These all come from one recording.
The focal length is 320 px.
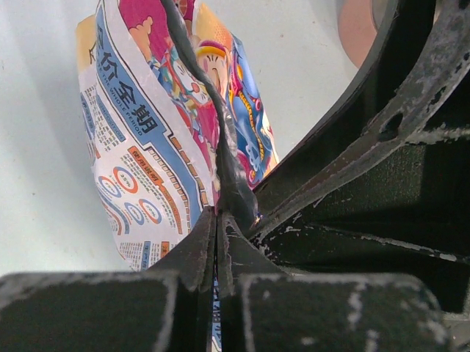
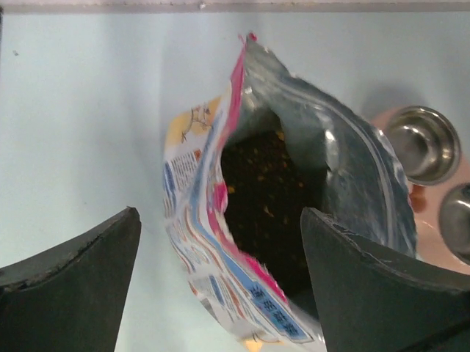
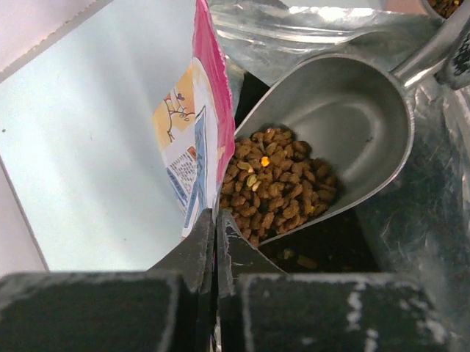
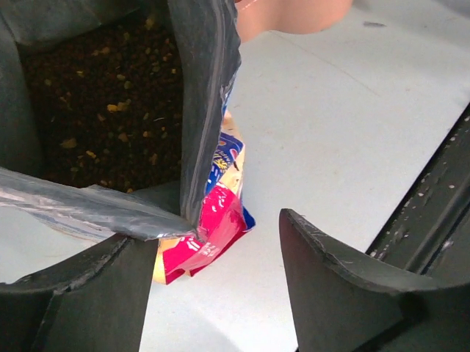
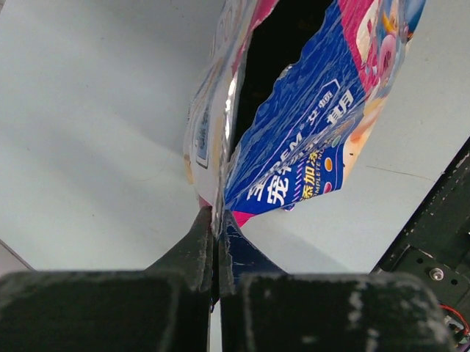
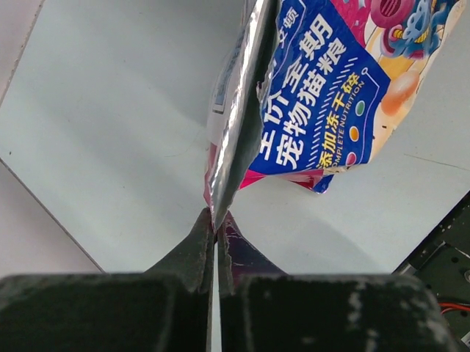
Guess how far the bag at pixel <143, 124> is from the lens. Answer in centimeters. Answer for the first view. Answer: Roughly 17.9 centimeters
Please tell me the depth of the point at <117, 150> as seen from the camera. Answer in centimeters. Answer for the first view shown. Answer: Roughly 20.0 centimeters
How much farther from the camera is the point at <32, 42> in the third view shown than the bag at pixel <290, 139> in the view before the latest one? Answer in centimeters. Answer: 35.6 centimeters
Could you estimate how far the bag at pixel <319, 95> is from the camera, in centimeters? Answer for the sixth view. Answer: Roughly 20.5 centimeters
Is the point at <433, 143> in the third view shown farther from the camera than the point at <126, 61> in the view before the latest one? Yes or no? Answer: No
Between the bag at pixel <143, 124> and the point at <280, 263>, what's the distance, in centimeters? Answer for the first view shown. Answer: Roughly 10.8 centimeters
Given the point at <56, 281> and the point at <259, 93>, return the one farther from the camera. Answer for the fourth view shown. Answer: The point at <259, 93>
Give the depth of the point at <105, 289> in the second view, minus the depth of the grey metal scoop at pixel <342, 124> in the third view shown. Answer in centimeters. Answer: -7.8 centimeters
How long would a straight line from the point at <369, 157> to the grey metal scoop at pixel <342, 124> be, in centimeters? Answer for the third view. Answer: Roughly 2.5 centimeters
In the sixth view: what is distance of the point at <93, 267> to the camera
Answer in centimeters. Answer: Roughly 53.3 centimeters
